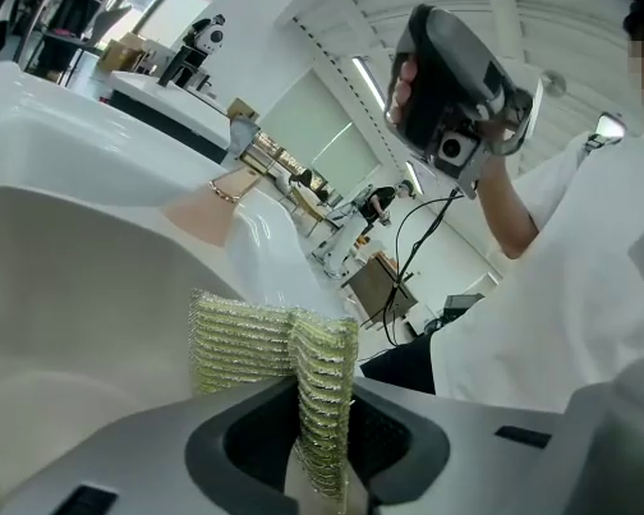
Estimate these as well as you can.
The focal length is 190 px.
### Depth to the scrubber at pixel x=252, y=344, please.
Close to 9.5 cm.

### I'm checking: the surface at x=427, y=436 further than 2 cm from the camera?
Yes.

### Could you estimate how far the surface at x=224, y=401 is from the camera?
The depth is 6.1 cm.

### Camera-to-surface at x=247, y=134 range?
That's 329.7 cm.

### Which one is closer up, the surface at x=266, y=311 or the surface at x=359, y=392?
The surface at x=359, y=392 is closer to the camera.

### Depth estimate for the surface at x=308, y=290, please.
19.1 cm.

